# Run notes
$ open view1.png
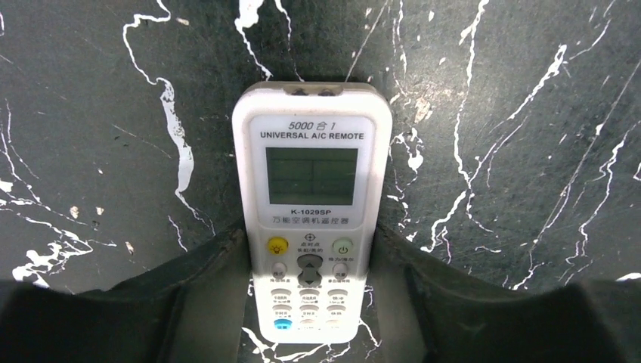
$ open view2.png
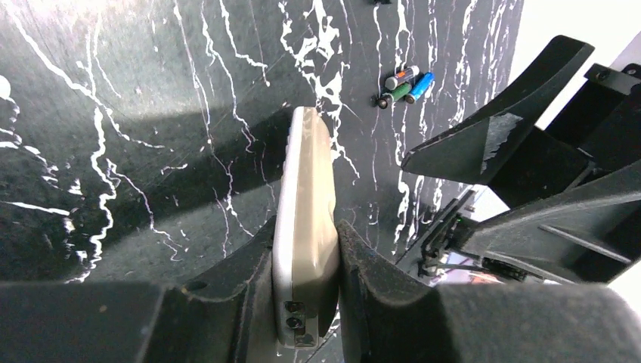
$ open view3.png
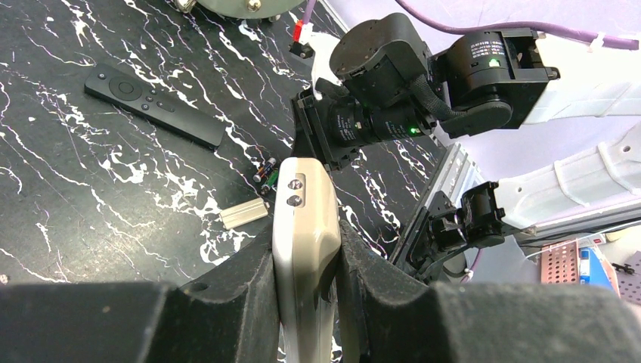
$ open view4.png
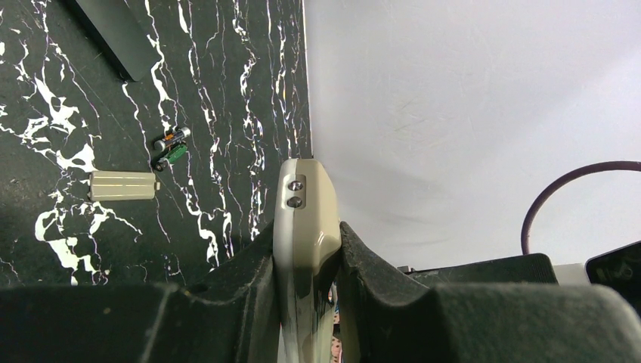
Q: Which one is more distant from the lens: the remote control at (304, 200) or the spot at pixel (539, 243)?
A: the spot at pixel (539, 243)
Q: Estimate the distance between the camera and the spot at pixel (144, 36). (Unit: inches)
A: 10.7 inches
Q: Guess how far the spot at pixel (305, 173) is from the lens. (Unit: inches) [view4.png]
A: 4.6 inches
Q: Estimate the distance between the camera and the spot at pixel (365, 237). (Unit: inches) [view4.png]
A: 33.6 inches
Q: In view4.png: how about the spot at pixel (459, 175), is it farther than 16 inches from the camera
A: yes
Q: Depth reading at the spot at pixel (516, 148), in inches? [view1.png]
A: 5.0 inches
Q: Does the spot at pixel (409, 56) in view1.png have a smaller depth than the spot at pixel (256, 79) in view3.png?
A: yes
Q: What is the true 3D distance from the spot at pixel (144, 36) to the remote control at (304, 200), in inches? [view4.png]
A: 10.0 inches
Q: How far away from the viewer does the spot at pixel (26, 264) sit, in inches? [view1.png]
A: 6.6 inches
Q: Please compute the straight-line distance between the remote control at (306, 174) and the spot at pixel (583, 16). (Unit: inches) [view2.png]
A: 26.0 inches
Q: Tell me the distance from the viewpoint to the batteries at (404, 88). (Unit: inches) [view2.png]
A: 11.2 inches
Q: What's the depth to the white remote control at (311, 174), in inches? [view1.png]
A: 4.3 inches
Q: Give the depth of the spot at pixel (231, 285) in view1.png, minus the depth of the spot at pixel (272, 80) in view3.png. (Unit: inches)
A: -15.7 inches
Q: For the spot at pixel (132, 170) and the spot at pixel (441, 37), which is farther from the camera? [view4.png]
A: the spot at pixel (441, 37)
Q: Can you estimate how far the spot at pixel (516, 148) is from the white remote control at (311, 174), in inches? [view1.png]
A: 3.3 inches
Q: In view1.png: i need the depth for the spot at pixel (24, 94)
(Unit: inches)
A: 4.5 inches
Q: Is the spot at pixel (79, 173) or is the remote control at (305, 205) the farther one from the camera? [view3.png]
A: the spot at pixel (79, 173)
